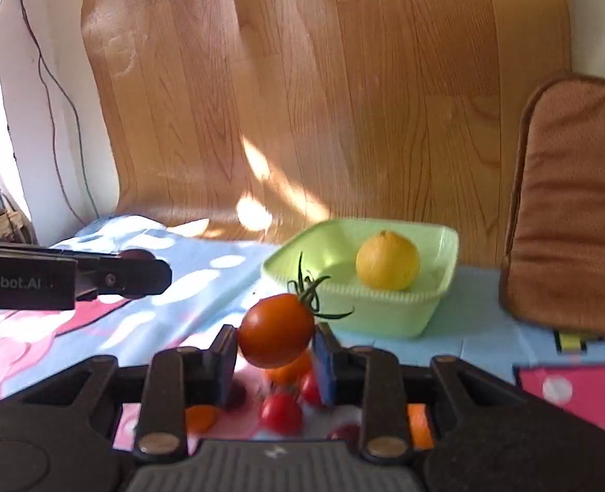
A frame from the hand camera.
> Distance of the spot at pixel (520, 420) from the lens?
In this image, the depth of the spot at pixel (520, 420) is roughly 58 mm.
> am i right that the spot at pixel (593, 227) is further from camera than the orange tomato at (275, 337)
yes
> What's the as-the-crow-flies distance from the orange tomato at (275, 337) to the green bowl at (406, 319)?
Measured point to point, the orange tomato at (275, 337) and the green bowl at (406, 319) are 197 mm apart.
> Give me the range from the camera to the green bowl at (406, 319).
The distance between the lens and the green bowl at (406, 319) is 306 mm.
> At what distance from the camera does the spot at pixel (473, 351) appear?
The estimated depth of the spot at pixel (473, 351) from the camera is 297 mm.
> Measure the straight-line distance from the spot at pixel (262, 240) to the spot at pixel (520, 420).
The spot at pixel (520, 420) lies at a distance from the spot at pixel (262, 240) of about 520 mm.
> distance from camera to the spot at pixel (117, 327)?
The spot at pixel (117, 327) appears at a camera distance of 373 mm.
